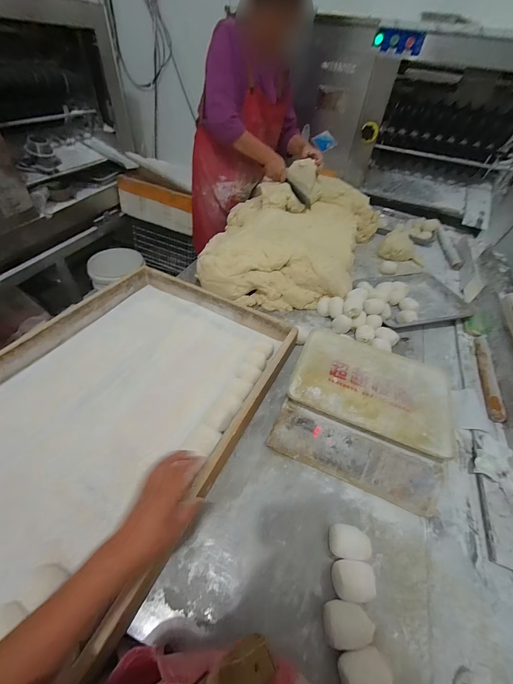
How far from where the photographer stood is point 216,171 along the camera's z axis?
1190mm

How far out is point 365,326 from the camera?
2.823ft

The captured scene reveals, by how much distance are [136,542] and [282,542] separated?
26.0cm

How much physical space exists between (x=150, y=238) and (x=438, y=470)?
77.26 inches

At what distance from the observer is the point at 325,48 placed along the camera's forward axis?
122.5 cm

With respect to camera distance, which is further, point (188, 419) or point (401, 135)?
point (401, 135)

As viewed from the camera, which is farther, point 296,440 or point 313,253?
point 313,253

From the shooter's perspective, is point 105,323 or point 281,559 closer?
point 281,559

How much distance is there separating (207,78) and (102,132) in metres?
0.959

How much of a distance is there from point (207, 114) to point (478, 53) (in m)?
1.192

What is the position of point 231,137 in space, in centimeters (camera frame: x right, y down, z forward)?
(-9.6, -79.0, 107.2)

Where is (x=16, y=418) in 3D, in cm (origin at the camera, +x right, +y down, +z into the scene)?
(-49.9, 15.9, 57.9)

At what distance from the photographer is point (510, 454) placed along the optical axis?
0.616 meters

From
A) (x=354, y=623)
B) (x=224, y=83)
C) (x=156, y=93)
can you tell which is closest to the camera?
(x=354, y=623)

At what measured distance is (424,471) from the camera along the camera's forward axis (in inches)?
20.80

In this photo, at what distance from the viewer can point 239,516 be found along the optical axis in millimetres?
506

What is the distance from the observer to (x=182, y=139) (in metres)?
2.145

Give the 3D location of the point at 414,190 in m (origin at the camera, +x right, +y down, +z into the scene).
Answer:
(0.873, -0.837, 1.538)

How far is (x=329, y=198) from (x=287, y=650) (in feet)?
4.531

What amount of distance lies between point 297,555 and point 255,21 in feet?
4.968

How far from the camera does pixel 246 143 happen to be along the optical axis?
1.018m

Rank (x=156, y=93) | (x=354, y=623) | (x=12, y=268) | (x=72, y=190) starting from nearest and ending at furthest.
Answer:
(x=354, y=623) < (x=12, y=268) < (x=72, y=190) < (x=156, y=93)

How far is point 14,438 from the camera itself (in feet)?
1.826
